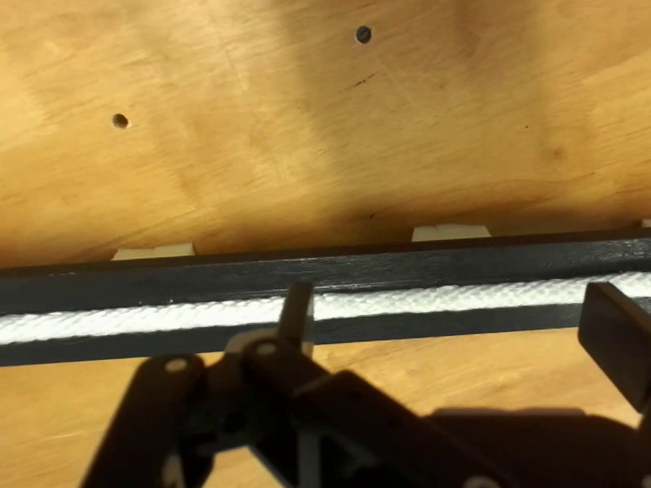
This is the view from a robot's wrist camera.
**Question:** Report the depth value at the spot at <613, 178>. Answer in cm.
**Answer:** Approximately 34 cm.

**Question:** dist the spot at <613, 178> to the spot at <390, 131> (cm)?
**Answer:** Approximately 16 cm.

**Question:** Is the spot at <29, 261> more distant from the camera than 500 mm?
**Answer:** No.

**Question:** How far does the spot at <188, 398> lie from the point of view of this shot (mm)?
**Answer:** Approximately 99 mm.

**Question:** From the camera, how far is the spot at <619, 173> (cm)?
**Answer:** Approximately 33 cm.

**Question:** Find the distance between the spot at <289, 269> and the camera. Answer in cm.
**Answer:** Approximately 31 cm.

